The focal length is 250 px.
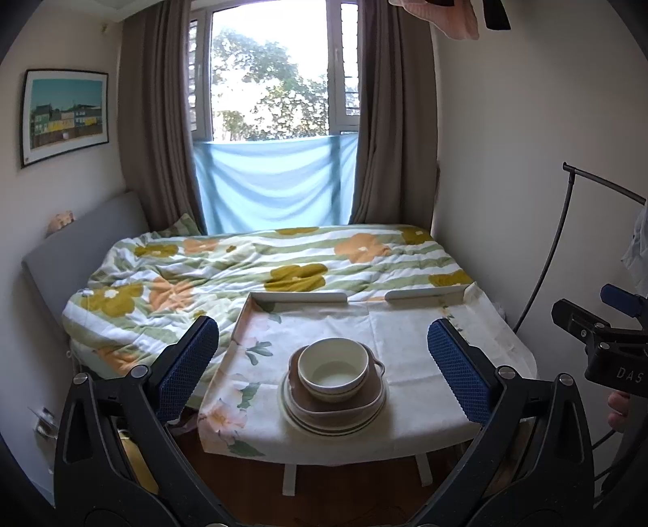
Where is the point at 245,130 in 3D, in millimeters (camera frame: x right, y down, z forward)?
(-577, -868, 1598)

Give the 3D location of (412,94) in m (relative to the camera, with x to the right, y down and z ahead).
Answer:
(0.535, -0.947, 1.240)

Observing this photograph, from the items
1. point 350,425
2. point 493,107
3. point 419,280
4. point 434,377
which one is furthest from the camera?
point 419,280

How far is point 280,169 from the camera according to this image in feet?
5.557

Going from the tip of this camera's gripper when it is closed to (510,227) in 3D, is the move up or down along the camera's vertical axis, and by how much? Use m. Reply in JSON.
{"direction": "up", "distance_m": 0.127}

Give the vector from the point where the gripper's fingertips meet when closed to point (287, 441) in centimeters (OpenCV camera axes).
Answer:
(-7.0, 32.3, 23.1)

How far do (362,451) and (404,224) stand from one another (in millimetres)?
1586

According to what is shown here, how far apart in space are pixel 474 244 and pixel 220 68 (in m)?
2.083

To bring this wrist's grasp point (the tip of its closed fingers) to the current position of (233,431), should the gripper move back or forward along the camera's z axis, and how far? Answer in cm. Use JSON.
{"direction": "forward", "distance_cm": 24.3}

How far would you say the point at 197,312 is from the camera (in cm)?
102.4

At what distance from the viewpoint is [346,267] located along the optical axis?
133.7cm

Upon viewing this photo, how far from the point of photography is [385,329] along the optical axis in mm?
642

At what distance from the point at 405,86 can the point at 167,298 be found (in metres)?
1.817

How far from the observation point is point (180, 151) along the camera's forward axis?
1449 millimetres

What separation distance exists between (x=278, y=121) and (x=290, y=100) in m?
0.178

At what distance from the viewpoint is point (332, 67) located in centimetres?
139.9

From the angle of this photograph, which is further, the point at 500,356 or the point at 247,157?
the point at 247,157

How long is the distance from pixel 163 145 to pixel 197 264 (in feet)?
3.057

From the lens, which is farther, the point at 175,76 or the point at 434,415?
the point at 175,76

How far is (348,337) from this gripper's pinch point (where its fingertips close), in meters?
0.537

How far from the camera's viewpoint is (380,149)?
140.1 centimetres

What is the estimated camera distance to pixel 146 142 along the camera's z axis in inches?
54.48

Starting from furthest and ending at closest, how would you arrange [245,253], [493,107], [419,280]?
[245,253] > [419,280] > [493,107]

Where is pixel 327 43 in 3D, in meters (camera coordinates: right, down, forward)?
(0.022, -1.485, 1.336)

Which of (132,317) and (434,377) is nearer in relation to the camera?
(434,377)

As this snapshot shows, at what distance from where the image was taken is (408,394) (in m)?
0.449

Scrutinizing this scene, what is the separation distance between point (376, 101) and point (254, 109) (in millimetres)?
867
